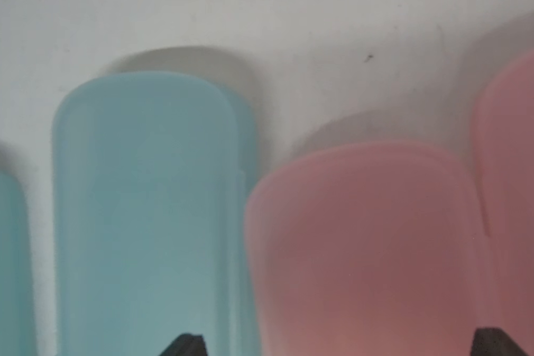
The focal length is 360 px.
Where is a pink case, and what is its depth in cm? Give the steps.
Position in the image: (363, 245)
Opposite edges: (259, 316), (492, 283)
Size in pixels = √((492 − 259)² + (316 − 283)²) = 235 px
True size ≈ 7.7 cm
Depth = focal length × true size ÷ size in pixels = 360 × 7.7 ÷ 235 = 11.8 cm
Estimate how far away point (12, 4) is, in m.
0.15
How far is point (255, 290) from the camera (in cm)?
12.7
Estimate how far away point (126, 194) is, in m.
0.14
